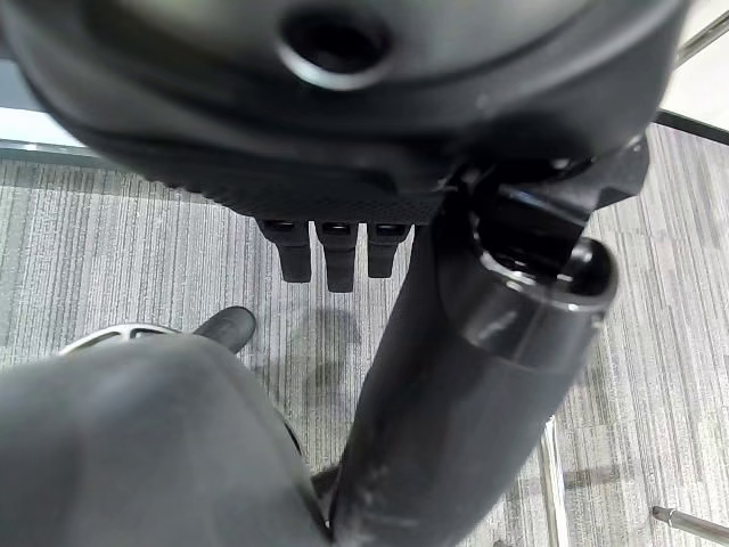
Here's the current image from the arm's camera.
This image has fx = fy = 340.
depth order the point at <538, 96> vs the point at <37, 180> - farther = point at <37, 180>
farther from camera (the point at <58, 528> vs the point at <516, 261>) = point at <58, 528>
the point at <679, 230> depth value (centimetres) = 91
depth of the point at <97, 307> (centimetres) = 52
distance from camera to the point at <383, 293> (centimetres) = 67
